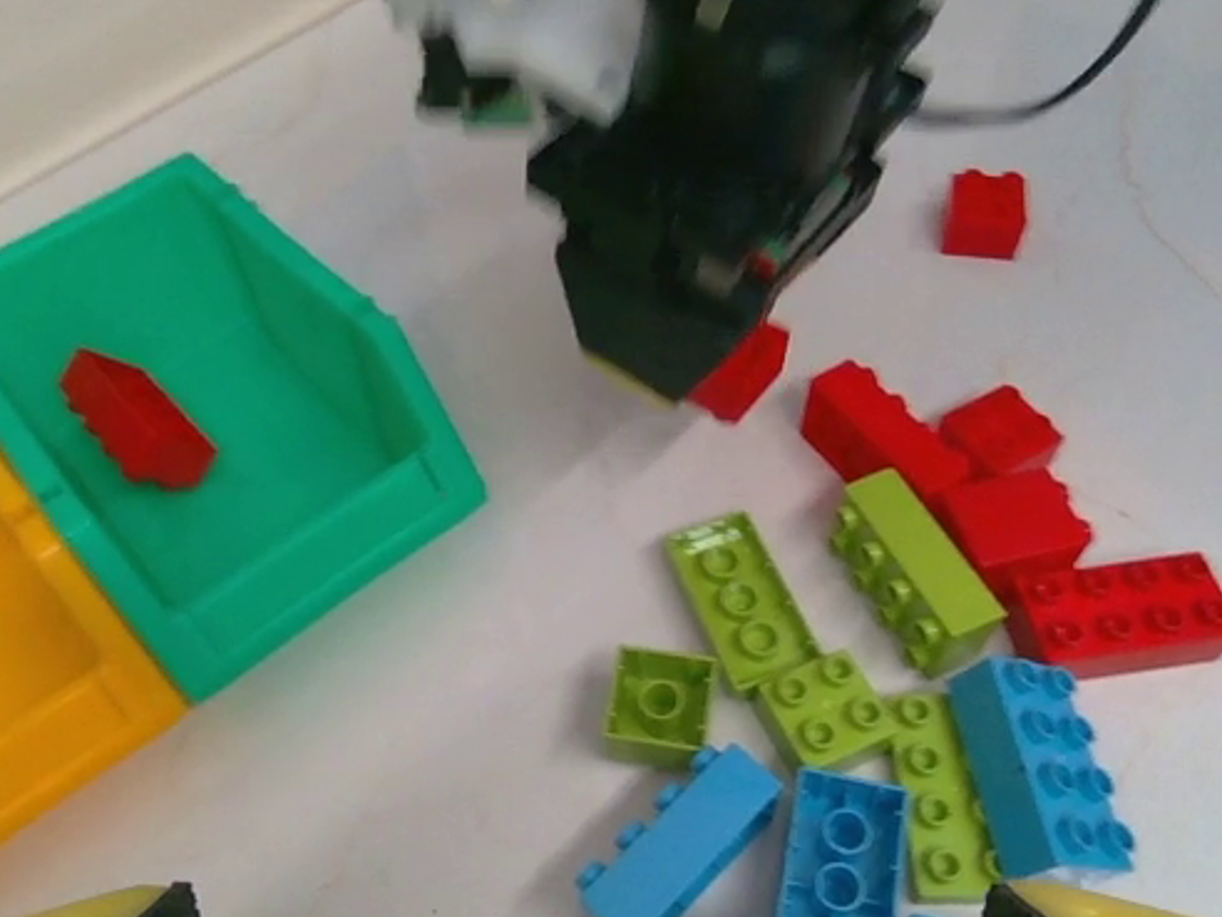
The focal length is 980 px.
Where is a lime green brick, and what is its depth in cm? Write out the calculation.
Location: (741, 597)
Edge pixels: (701, 619), (780, 577)
Span in the image = √((780 − 701)² + (619 − 577)²) = 89 px
Real span ≈ 3.1 cm
Depth = focal length × real span ÷ span in the image = 980 × 3.1 ÷ 89 = 34.1 cm
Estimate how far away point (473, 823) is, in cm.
30.7
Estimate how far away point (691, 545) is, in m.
0.346
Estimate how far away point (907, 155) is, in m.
0.465
